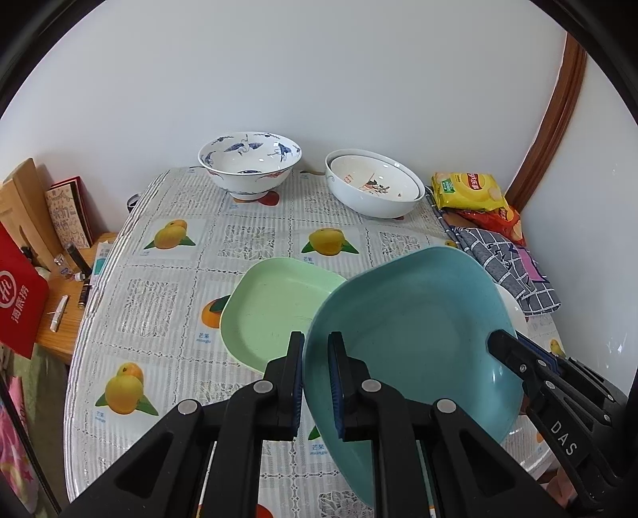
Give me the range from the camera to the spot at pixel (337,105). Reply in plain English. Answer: Looking through the camera, the spot at pixel (337,105) is about 40.7 cm away.
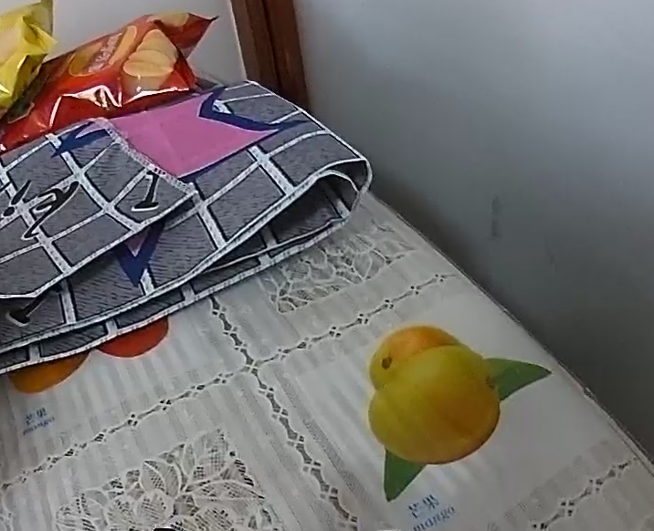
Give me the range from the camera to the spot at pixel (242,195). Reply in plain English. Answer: Looking through the camera, the spot at pixel (242,195) is about 27.2 cm away.
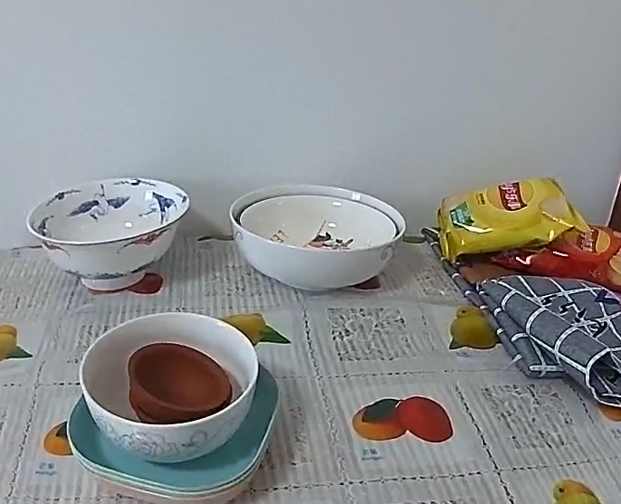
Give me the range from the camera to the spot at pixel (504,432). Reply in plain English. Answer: Looking through the camera, the spot at pixel (504,432) is about 43.1 cm away.
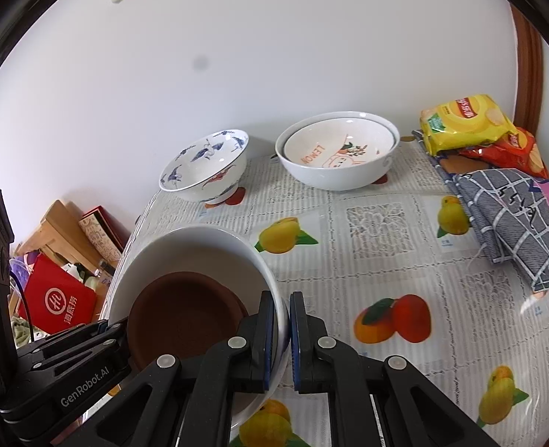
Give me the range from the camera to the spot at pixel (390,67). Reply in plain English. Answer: Looking through the camera, the spot at pixel (390,67) is about 31.7 cm away.
